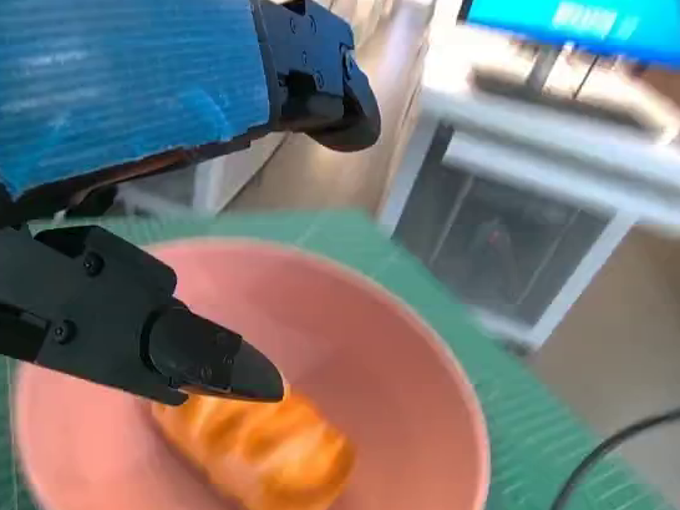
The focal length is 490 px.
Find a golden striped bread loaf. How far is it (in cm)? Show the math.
Location: (273, 457)
Edge pixels: (213, 484), (298, 395)
Span in pixels = √((298 − 213)² + (484 − 395)²) = 123 px
Physical span ≈ 5.5 cm
Distance = focal length × physical span ÷ span in pixels = 490 × 5.5 ÷ 123 = 21.9 cm
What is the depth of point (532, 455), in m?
0.322
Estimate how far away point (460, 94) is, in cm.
94.3
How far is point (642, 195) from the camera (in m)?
0.960
